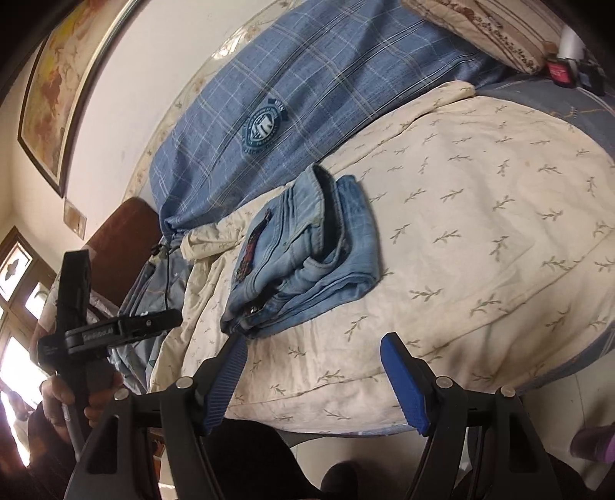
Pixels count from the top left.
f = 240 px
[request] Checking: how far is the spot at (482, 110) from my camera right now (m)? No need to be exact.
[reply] 0.22
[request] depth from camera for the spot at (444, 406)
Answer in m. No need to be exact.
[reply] 0.06
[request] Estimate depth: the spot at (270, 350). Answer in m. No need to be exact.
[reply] 0.26
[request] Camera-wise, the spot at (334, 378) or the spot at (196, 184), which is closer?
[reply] spot at (334, 378)
